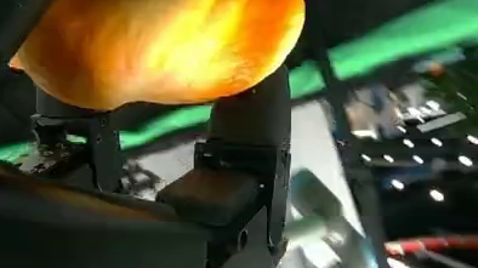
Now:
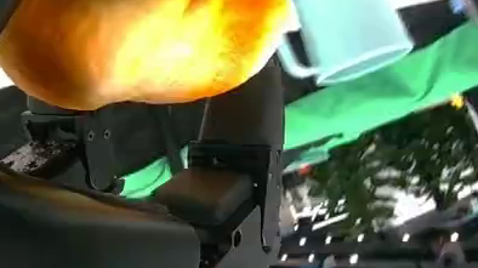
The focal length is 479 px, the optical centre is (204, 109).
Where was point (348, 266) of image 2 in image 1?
[461, 168]
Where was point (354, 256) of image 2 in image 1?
[469, 158]
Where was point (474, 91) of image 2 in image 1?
out of view
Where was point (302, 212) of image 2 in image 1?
[409, 114]
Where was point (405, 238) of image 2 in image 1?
out of view
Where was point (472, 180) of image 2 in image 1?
out of view
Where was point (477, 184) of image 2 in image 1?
out of view
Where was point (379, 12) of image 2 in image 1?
out of view
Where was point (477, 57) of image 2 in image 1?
out of view
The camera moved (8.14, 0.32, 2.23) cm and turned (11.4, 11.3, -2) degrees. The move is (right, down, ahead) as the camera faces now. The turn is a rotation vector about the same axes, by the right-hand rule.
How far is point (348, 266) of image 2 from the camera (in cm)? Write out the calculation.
Match in image 1: (461, 168)
Lens distortion: small
Corrected for the turn = (461, 168) rotated by (-11.4, -11.3, 2) degrees = (354, 267)
Parallax in x = 354 - 348 = 6 px, too small to triangulate
Depth ≈ 503.3 cm
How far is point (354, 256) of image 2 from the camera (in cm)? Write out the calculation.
Match in image 1: (469, 158)
Lens distortion: small
Corrected for the turn = (469, 158) rotated by (-11.4, -11.3, 2) degrees = (361, 257)
Parallax in x = 361 - 354 = 7 px, too small to triangulate
Depth ≈ 501.8 cm
